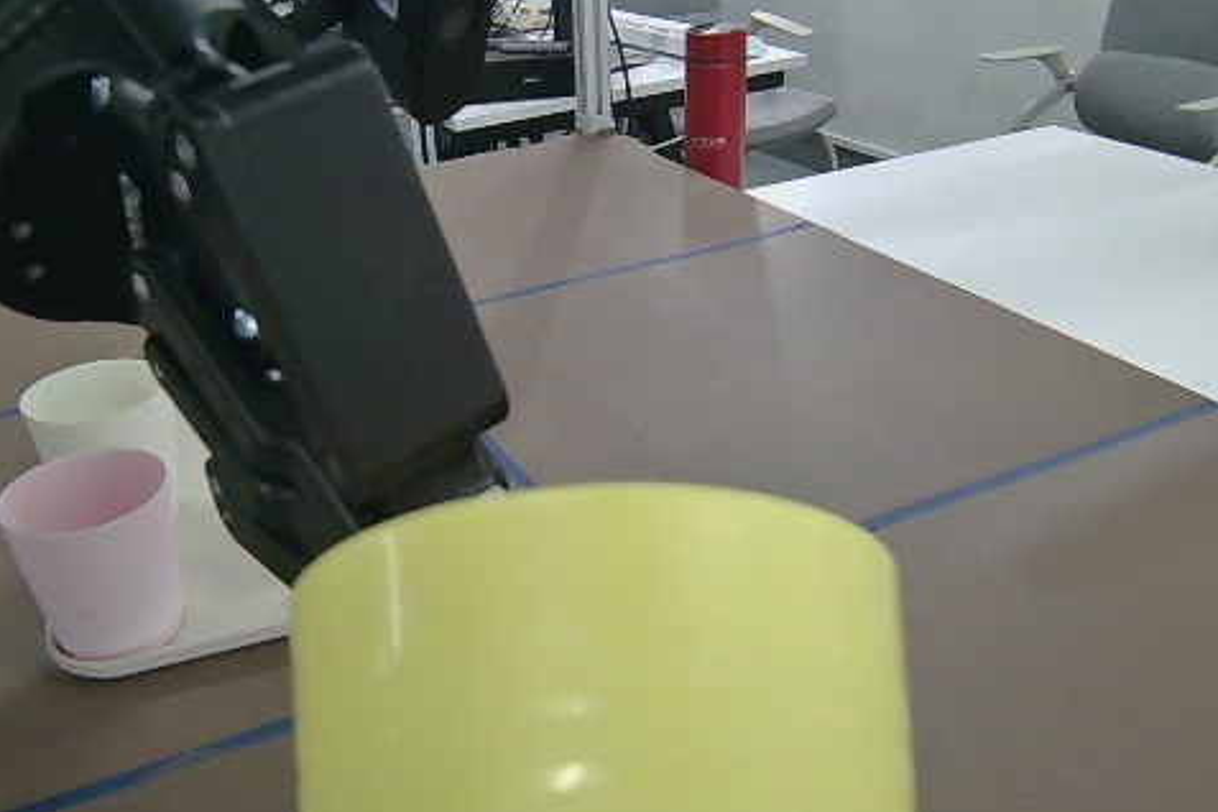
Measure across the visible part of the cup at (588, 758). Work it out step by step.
Physical size: about 6.9 cm
Edge pixels: (297, 758), (912, 758)
Size in the image = 912 - 297 = 615 px
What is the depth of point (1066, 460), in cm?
66.6
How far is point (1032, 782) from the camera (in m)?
0.46
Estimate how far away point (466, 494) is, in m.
0.20
